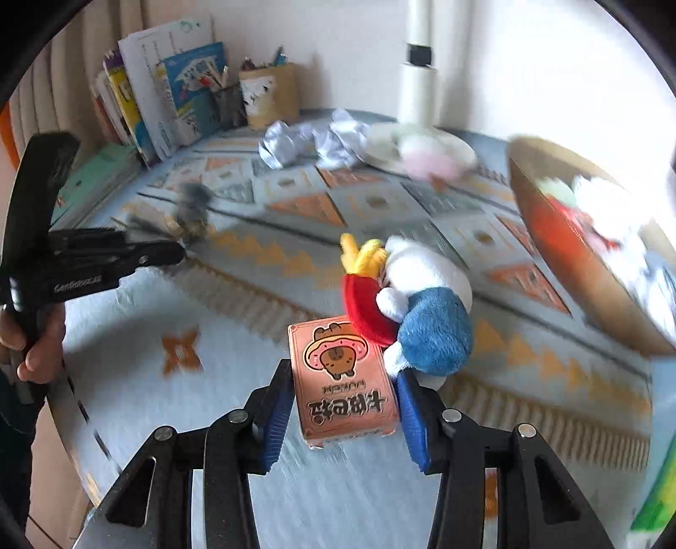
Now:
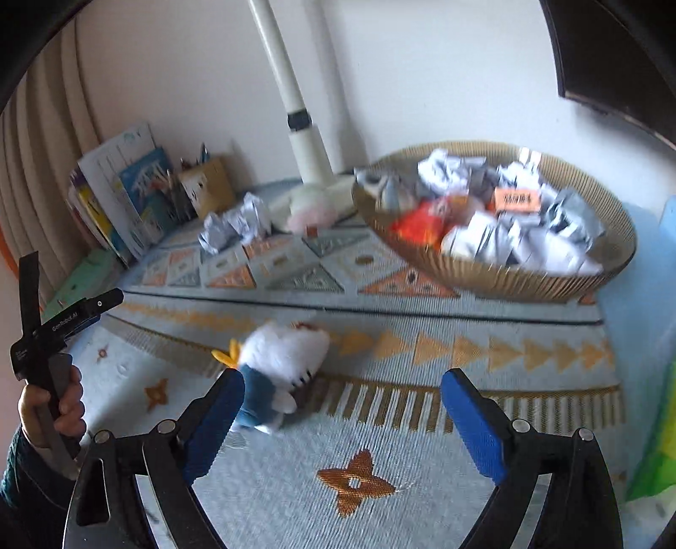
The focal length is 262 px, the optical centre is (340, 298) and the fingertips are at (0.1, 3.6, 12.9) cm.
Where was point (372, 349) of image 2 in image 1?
[503, 349]
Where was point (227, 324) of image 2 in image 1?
[302, 267]
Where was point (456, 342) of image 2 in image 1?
[571, 363]
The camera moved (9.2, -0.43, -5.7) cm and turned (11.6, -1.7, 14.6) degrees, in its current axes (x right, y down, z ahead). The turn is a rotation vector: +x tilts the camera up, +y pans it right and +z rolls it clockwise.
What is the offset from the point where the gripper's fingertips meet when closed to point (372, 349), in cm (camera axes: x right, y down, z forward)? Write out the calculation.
Same point in image 1: (503, 349)
Lens distortion: too large to triangulate
Estimated depth ≈ 18.5 cm
Right of the camera = (x - centre x) * depth / focal length = (372 - 340) * 18.5 / 262 = 2.3 cm
Down from the camera = (y - centre y) * depth / focal length = (349 - 298) * 18.5 / 262 = 3.6 cm
From the fingertips = (right, down, depth) - fingertips = (2.3, 3.6, 18.5) - (0.1, 3.6, 12.9) = (2.2, 0.0, 5.6) cm
Is that point where the fingertips would close? no
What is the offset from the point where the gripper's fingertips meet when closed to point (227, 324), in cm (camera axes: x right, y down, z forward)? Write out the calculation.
Same point in image 1: (302, 267)
Lens distortion: too large to triangulate
Estimated depth ≈ 24.2 cm
Right of the camera ≈ -11.2 cm
Down from the camera ≈ 2.6 cm
From the fingertips = (right, down, depth) - fingertips = (-11.2, 2.6, 24.2) - (0.1, 3.6, 12.9) = (-11.3, -1.0, 11.3) cm
Is that point where the fingertips would close? no
